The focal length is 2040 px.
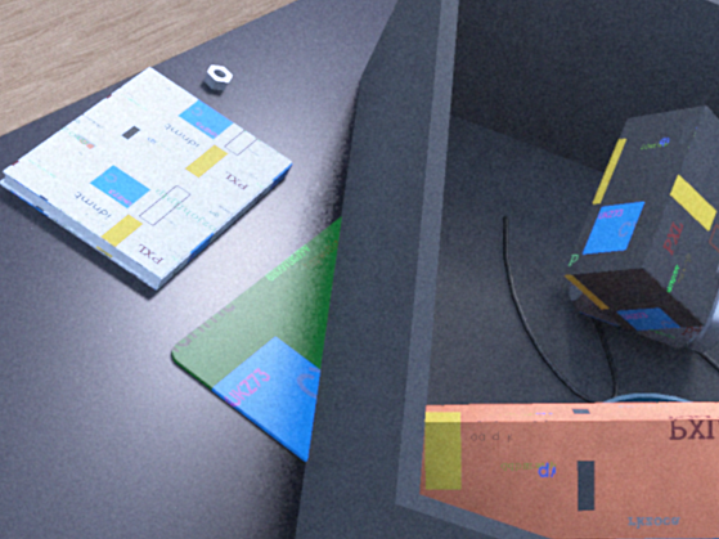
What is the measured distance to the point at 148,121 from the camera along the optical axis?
136.2cm

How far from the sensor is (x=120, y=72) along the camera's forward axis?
9.630ft

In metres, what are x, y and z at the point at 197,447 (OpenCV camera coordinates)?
(-0.093, 0.101, 1.173)

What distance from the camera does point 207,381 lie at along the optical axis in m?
1.213

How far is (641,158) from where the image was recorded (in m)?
1.335

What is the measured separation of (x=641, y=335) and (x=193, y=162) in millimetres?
331

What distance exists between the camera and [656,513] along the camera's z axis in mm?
1102

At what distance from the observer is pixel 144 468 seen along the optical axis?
114.6 cm

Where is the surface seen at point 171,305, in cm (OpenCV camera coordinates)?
(-11.5, 2.2, 125.3)

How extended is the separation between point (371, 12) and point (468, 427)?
0.565m

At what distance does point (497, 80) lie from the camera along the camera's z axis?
1499mm

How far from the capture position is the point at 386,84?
1.394 meters

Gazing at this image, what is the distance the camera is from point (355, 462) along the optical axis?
41.96 inches

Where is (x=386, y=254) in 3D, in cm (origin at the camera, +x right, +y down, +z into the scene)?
(1.6, -0.9, 118.3)
